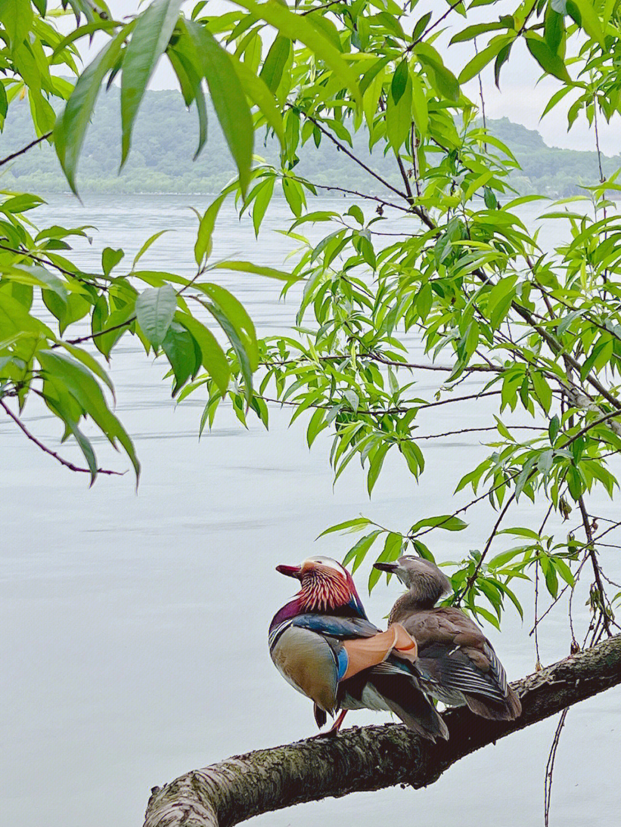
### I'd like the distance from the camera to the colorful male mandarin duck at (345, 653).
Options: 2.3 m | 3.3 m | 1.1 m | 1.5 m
1.5 m

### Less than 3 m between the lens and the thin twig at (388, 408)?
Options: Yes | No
Yes

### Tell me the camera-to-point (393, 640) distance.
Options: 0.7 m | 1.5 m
1.5 m

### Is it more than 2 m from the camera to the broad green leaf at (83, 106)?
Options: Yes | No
No

